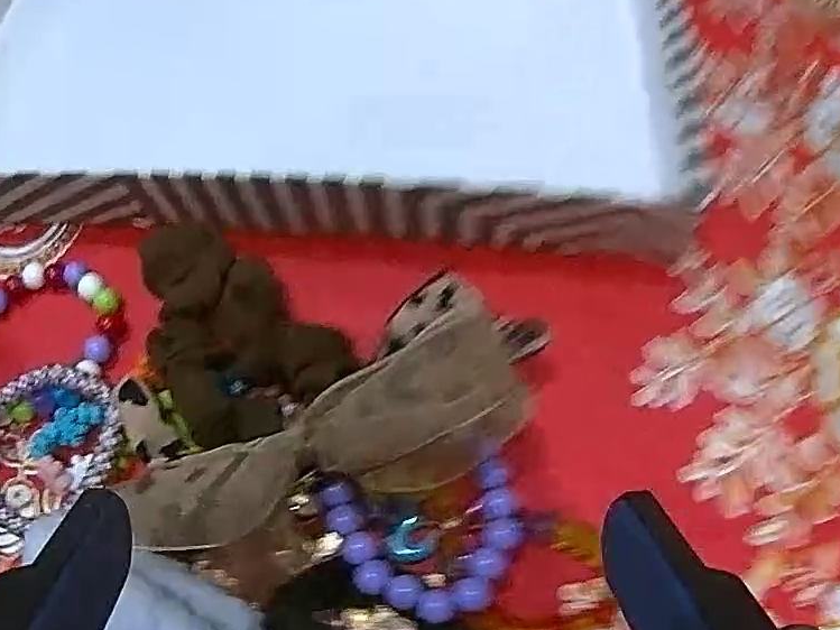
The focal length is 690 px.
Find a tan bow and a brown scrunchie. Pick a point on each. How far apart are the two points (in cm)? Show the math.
Tan bow: at (348, 431), depth ≈ 16.9 cm
Brown scrunchie: at (225, 339), depth ≈ 19.2 cm
Gap in the image plane ≈ 4.1 cm
Depth gap = 19.2 - 16.9 = 2.3 cm
Straight-line distance = √(gap in the image plane² + depth gap²) = √(4.1² + 2.3²) = 4.7 cm
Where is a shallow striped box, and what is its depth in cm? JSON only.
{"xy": [280, 205], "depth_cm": 21.2}
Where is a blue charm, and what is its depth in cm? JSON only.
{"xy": [49, 439], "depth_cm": 20.1}
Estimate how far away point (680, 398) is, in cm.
19.4
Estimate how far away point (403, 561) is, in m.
0.178
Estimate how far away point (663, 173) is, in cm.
22.1
